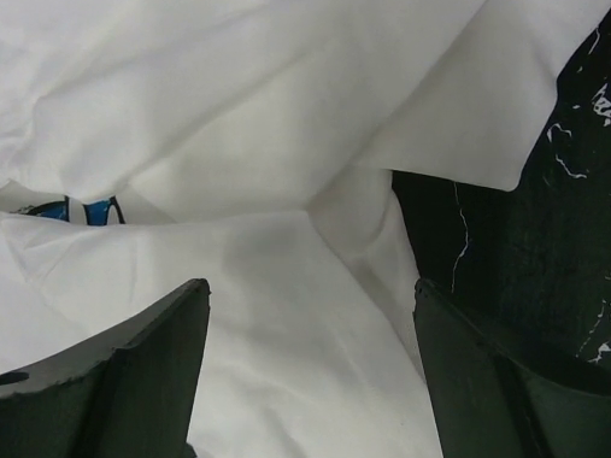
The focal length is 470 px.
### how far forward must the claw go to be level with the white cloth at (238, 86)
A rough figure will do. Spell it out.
seventy-one millimetres

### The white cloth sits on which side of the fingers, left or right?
left

